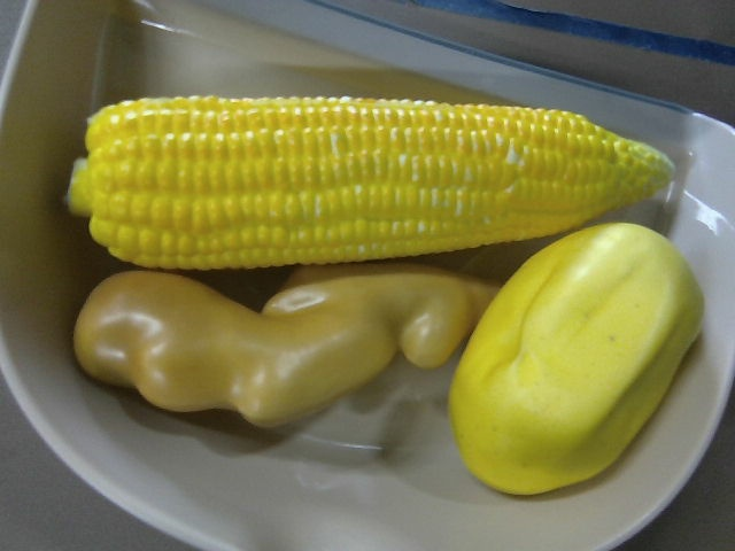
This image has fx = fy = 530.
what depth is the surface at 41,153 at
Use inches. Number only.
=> 6.8
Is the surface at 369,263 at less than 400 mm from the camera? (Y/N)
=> Y
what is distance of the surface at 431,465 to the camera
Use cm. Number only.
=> 18.7
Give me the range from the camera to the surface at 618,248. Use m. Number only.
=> 0.157
